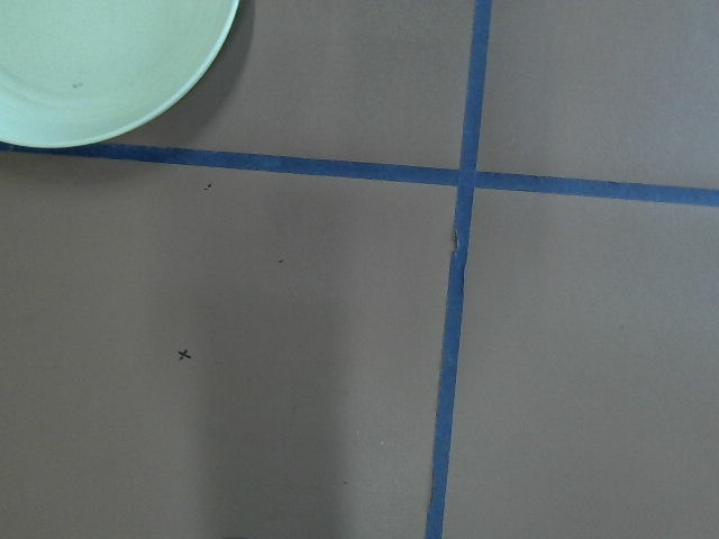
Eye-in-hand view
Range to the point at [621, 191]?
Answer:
around 315 mm
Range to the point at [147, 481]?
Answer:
around 334 mm
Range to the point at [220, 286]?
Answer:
around 328 mm
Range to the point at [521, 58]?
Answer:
around 315 mm
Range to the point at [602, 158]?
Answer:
around 315 mm
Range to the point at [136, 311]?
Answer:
around 331 mm
